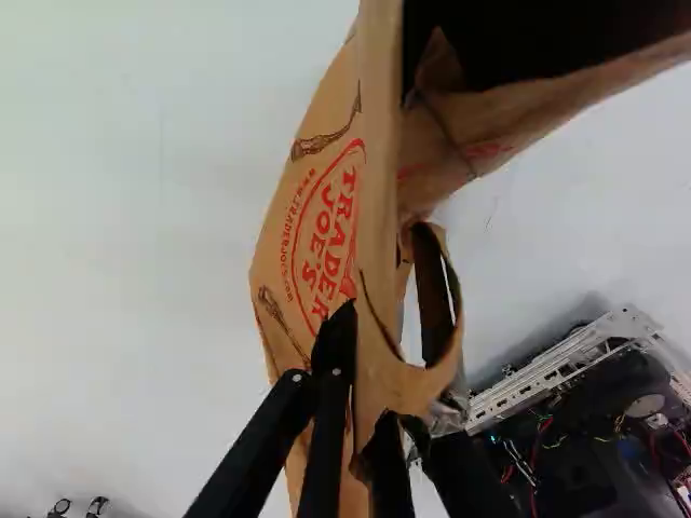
Input: Estimate the camera's range to the spot at pixel (x=225, y=27). Give it in cm.
Output: 30.0
Input: camera distance: the spot at pixel (x=582, y=144) less than the spot at pixel (x=78, y=328)? Yes or no?
Output: yes
Input: Which of these is closer to the viewer: the spot at pixel (x=263, y=492) or the spot at pixel (x=538, y=358)?
Output: spot at pixel (x=263, y=492)
Input: i need the depth for the spot at pixel (x=516, y=268)
Give it in cm.
Output: 43.0
Input: Range to the spot at pixel (x=186, y=232) (cm)?
Output: 43.9
